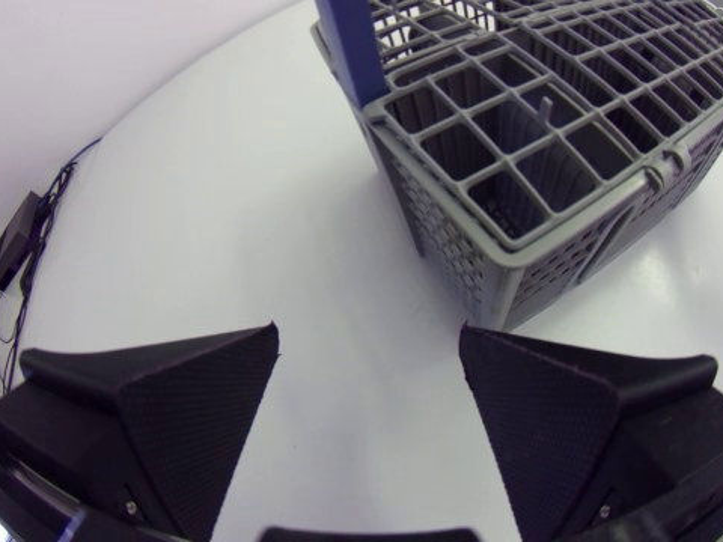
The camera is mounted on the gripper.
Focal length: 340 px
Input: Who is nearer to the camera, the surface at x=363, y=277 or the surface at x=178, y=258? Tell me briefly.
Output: The surface at x=363, y=277, I think.
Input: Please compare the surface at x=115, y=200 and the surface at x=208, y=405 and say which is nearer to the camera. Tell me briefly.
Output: Closer: the surface at x=208, y=405
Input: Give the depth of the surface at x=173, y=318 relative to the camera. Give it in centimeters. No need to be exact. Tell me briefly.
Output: I'd estimate 24 cm.
